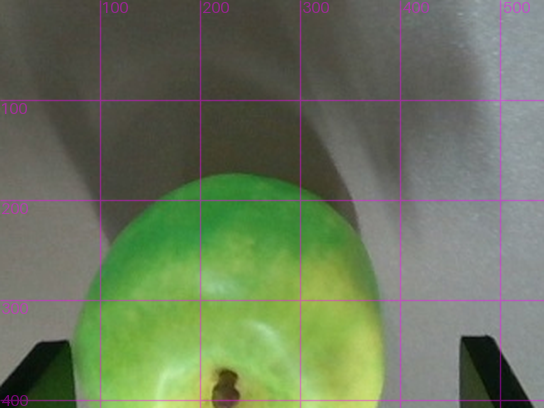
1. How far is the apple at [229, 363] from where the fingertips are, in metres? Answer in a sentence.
The gap from the gripper tips to the apple at [229, 363] is around 0.023 metres.
